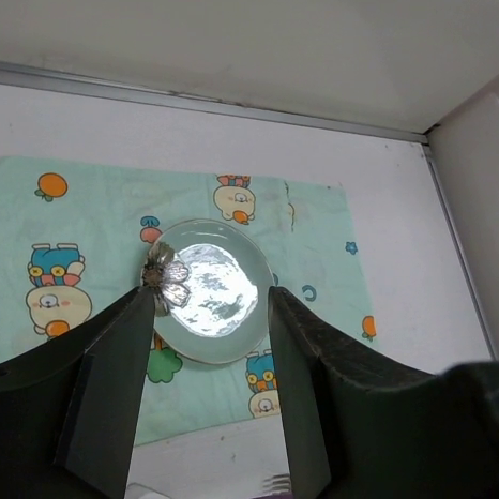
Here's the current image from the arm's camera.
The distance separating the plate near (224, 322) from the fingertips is 436 millimeters.
